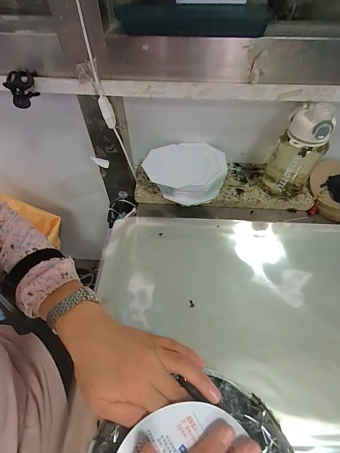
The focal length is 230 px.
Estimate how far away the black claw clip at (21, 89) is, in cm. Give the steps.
Edges: (21, 69), (21, 109)
True size ≈ 7.1 cm
Size in the image = 109 − 69 = 40 px
Distance = focal length × true size ÷ size in the image = 230 × 7.1 ÷ 40 = 40.8 cm
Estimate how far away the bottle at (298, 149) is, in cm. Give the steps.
Edges: (325, 103), (276, 195)
True size ≈ 21.4 cm
Size in the image = √((325 − 276)² + (195 − 103)²) = 104 px
Distance = focal length × true size ÷ size in the image = 230 × 21.4 ÷ 104 = 47.3 cm
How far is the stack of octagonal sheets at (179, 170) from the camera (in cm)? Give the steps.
Edges: (142, 168), (227, 168)
True size ≈ 19.5 cm
Size in the image = 227 − 142 = 85 px
Distance = focal length × true size ÷ size in the image = 230 × 19.5 ÷ 85 = 52.8 cm
